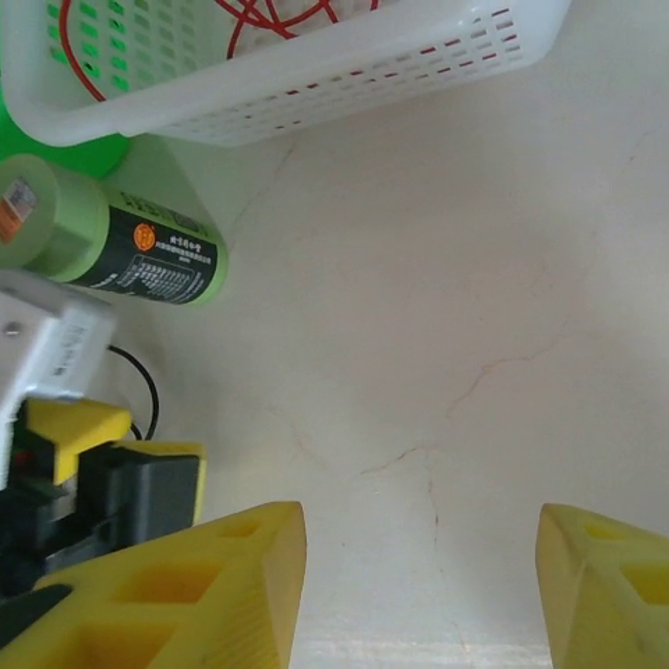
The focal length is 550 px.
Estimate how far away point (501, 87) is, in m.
0.271
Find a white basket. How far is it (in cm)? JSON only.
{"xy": [155, 52], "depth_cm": 29.0}
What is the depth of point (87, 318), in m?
0.203
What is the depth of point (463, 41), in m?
0.215
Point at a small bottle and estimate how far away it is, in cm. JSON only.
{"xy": [46, 219], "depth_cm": 21.6}
